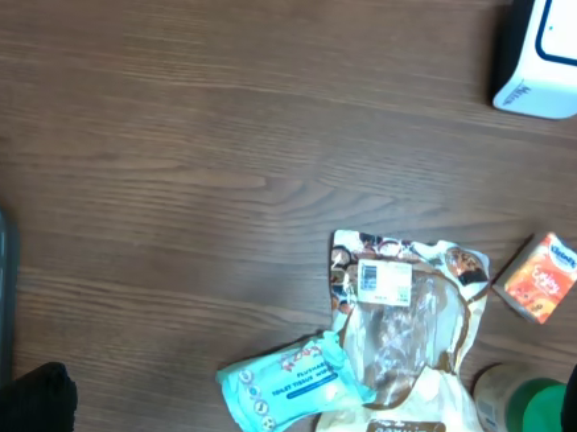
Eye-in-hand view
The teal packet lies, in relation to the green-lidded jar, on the left side of it in the image.
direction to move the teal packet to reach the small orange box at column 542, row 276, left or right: right
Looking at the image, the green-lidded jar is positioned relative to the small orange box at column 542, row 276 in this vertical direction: down.
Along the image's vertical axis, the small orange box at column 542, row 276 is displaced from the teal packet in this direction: up.
